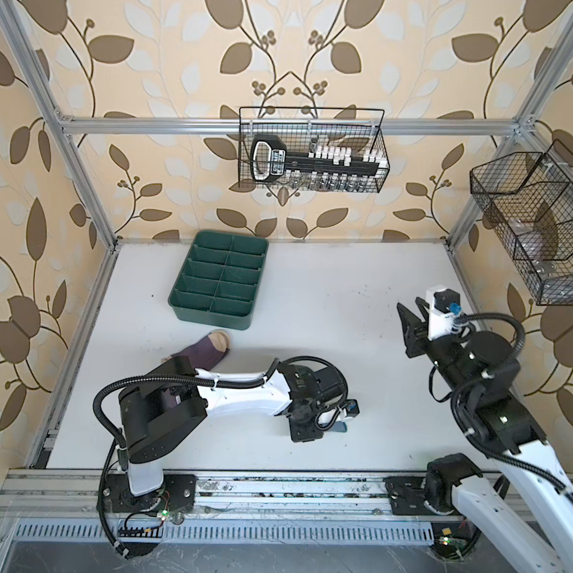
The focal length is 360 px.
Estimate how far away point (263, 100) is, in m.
0.898
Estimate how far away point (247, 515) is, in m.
0.730
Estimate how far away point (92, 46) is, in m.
0.809
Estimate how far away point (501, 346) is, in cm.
51.6
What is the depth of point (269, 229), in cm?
122.9
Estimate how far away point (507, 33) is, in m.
0.788
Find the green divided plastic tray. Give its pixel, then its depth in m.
(218, 280), 1.038 m
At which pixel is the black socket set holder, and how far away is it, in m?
(321, 167), 0.847 m
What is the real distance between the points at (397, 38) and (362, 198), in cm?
44.2
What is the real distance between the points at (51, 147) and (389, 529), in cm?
118.8
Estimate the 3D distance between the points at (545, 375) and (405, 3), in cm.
90.1
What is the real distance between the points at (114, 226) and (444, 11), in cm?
107.8
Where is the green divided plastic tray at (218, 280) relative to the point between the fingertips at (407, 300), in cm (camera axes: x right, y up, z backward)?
-41.1, 3.7, -33.0
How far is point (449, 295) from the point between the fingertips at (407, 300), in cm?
13.1
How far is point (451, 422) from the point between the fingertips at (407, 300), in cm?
23.8
